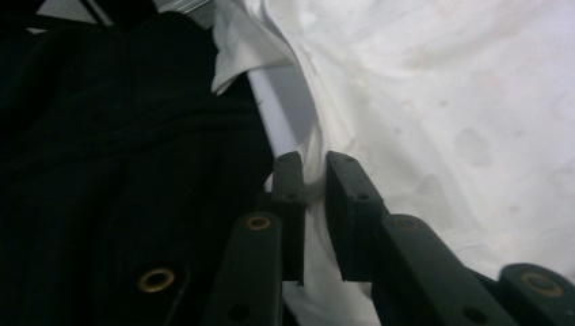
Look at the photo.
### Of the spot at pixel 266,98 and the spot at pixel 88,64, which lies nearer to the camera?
The spot at pixel 266,98.

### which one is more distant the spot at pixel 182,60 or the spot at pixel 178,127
The spot at pixel 182,60.

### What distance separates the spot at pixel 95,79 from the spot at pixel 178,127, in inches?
3.9 inches.

